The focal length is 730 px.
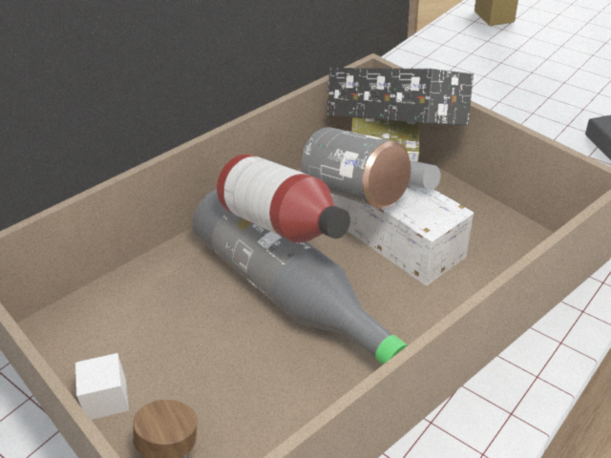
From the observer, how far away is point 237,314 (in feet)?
2.686

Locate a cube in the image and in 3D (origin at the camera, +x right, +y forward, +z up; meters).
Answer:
(101, 386), at (-0.195, 0.699, -0.151)

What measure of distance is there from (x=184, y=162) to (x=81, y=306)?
20.5 cm

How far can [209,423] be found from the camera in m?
0.713

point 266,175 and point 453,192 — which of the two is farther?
point 453,192

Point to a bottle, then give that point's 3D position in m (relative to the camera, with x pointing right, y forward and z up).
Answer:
(280, 199), at (-0.025, 0.716, 0.029)

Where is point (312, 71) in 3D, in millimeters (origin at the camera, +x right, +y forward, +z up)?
(16, 1663, 360)

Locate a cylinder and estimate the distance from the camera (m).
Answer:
(164,429), 0.658 m

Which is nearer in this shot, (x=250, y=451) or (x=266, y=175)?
(x=250, y=451)

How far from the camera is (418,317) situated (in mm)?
806

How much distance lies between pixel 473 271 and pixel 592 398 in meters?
0.795

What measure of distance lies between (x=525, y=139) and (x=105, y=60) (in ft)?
2.267

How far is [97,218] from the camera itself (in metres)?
0.824

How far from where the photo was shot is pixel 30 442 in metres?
0.707

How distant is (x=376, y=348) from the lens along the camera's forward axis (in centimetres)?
71.7

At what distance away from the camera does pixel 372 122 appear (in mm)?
926

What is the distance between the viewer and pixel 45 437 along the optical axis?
0.710 metres

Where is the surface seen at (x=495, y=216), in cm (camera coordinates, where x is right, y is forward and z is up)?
(24.1, 93.0, 1.6)

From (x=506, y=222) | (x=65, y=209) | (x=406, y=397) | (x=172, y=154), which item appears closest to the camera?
(x=406, y=397)

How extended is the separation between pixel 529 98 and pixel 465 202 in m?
0.292
